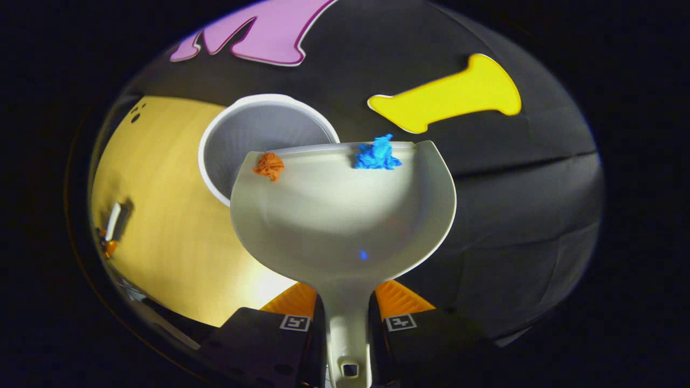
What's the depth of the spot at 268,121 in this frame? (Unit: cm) About 29.0 centimeters.
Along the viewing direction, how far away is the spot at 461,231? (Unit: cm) The camera is 54.5 centimeters from the spot at 461,231.
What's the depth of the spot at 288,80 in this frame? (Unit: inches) Roughly 9.7 inches from the viewpoint.
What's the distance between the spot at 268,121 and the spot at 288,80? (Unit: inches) I'd say 4.2 inches.
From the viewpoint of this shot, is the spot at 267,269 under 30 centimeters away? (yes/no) no
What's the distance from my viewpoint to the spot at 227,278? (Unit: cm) It's 32.5 centimeters away.
